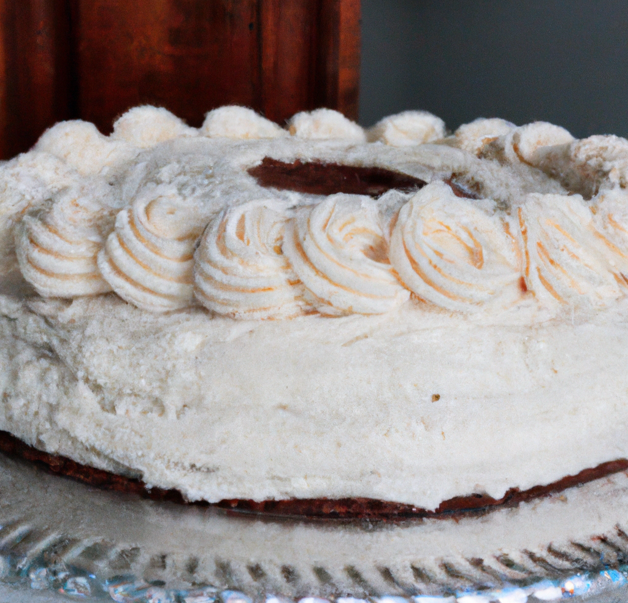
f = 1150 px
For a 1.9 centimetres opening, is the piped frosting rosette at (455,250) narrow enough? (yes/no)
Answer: no
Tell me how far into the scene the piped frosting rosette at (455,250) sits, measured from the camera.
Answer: approx. 13.2 inches
